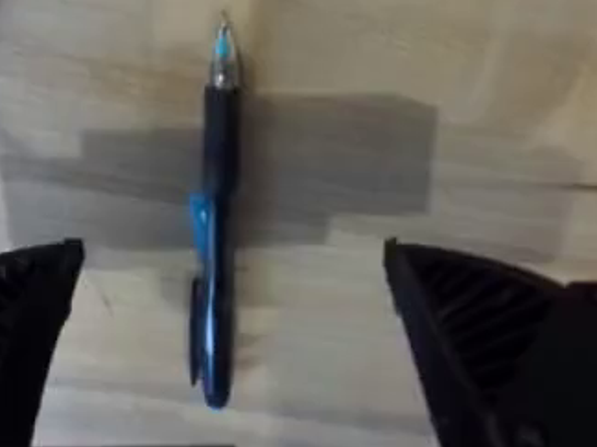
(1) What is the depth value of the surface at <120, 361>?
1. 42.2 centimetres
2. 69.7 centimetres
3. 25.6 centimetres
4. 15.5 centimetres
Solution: 3
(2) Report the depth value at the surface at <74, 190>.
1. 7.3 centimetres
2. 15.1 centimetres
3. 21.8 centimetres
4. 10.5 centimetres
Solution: 3
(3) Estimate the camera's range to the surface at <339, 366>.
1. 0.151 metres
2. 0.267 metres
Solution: 2
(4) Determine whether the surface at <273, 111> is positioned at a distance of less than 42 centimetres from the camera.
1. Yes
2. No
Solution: 1
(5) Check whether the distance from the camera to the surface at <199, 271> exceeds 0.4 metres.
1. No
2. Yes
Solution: 1
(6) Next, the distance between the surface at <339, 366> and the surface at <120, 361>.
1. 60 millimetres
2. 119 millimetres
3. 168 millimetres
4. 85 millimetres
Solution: 4
